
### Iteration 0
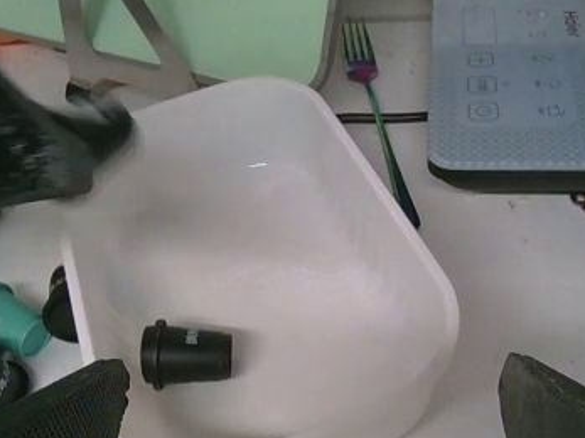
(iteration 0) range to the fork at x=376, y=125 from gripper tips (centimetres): 35
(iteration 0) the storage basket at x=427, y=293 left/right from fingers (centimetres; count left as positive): -6

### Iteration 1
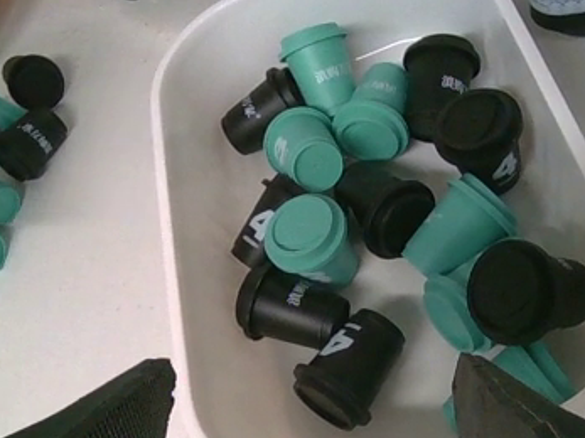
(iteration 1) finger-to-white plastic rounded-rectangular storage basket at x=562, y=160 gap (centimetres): 14
